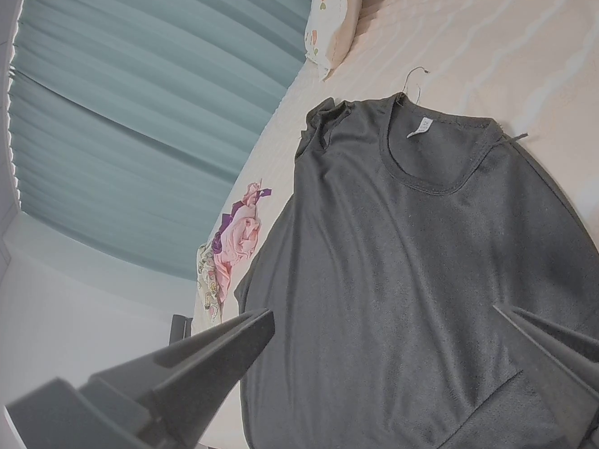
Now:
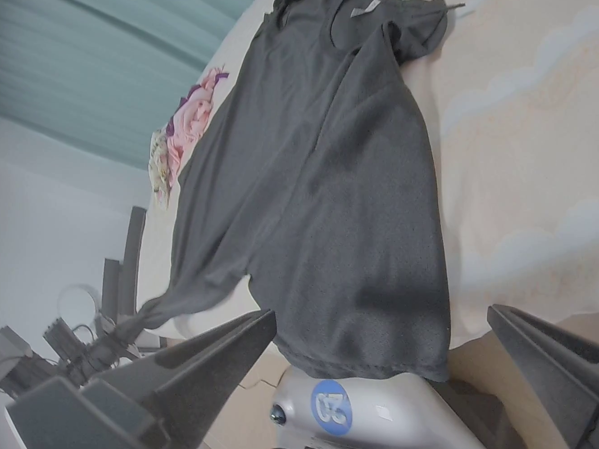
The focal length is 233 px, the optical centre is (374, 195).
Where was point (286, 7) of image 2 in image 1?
[323, 126]
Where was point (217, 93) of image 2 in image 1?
[263, 210]
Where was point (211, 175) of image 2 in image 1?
[284, 299]
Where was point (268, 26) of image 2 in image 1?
[310, 144]
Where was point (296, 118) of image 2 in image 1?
[386, 245]
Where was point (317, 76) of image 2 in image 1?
[398, 203]
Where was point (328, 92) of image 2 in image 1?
[423, 222]
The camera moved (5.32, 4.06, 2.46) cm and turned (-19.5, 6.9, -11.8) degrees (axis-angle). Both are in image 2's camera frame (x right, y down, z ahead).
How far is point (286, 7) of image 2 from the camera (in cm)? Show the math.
Same point in image 1: (323, 126)
Lens distortion: too large to triangulate
Depth by eye ≈ 31.4 cm
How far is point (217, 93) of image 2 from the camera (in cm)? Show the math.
Same point in image 1: (263, 210)
Lens distortion: too large to triangulate
Depth by eye ≈ 52.2 cm
